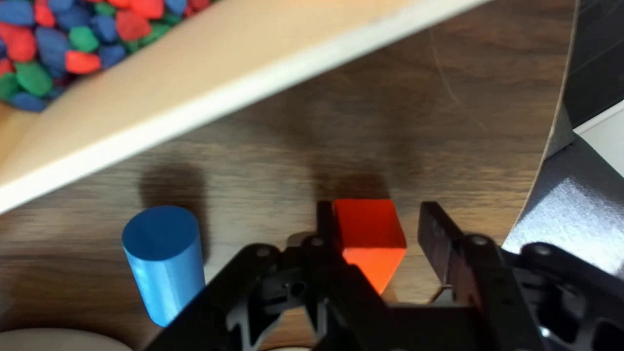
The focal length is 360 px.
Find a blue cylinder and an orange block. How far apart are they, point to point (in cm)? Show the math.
Blue cylinder: pixel (163, 263), depth: about 14.0 cm
Orange block: pixel (370, 224), depth: about 15.8 cm
Difference across the image: about 8.5 cm
Depth difference = 15.8 - 14.0 = 1.8 cm
Straight-line distance = sqrt(difference across the image^2 + depth difference^2) = sqrt(8.5^2 + 1.8^2) = 8.7 cm
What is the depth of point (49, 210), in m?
0.153
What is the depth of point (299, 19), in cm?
6.0
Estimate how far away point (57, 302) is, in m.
0.204
